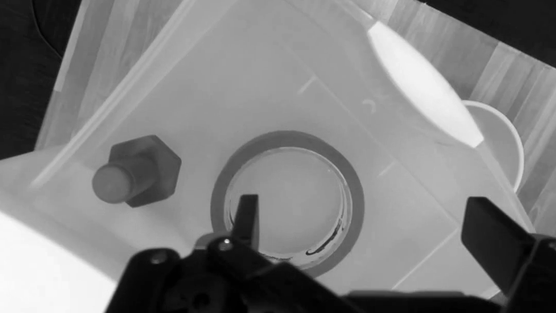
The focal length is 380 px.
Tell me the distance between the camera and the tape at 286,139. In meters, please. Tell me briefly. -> Estimated at 0.241 m.
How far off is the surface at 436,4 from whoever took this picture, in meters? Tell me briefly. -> The surface at 436,4 sits about 1.227 m away.
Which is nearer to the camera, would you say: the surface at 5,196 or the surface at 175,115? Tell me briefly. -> I'd say the surface at 5,196.
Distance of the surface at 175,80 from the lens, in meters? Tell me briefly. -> Somewhere near 0.259 m.
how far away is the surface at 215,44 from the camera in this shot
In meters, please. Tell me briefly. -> The surface at 215,44 sits about 0.256 m away.
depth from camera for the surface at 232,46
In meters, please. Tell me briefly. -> Its depth is about 0.256 m.
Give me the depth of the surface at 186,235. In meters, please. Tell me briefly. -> Looks like 0.280 m.
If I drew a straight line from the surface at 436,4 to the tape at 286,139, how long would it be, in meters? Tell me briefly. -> My estimate is 1.213 m.
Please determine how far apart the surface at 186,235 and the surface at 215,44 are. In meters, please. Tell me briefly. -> Just about 0.138 m.
